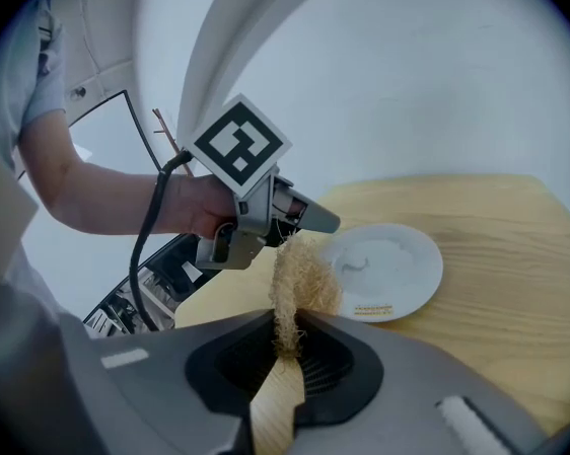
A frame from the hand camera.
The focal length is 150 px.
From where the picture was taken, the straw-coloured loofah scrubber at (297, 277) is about 11.2 centimeters away.
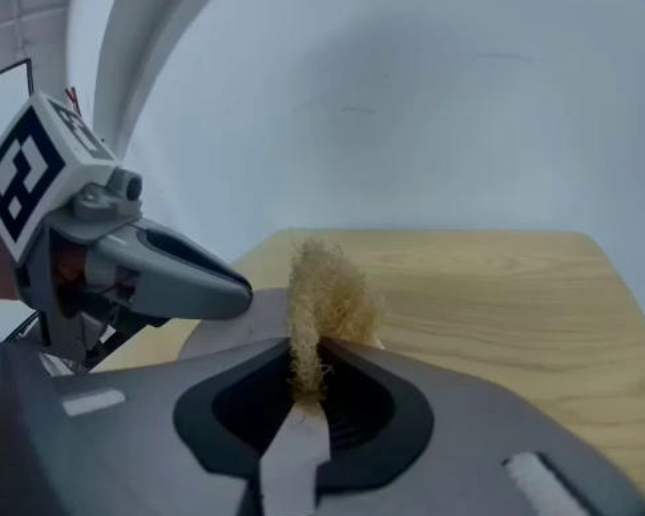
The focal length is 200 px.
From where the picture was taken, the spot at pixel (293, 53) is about 23.1 centimeters away.
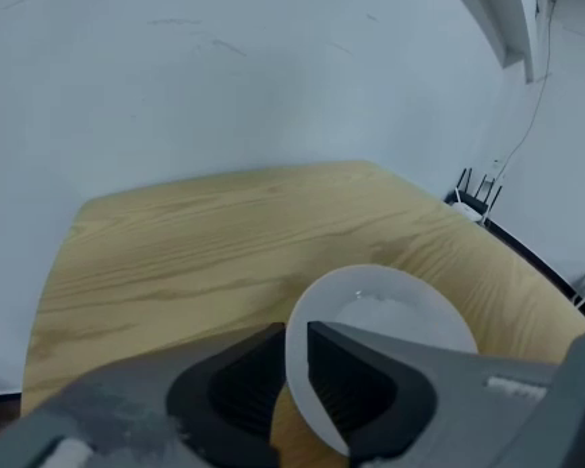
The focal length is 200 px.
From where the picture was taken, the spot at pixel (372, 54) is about 31.9 centimeters away.
